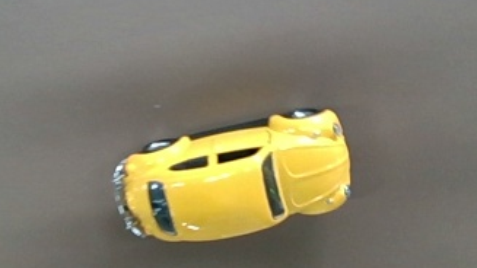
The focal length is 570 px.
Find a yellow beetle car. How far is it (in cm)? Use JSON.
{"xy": [225, 181], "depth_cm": 23.8}
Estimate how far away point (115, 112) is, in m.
0.269
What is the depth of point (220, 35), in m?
0.258
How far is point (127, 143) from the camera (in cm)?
27.3
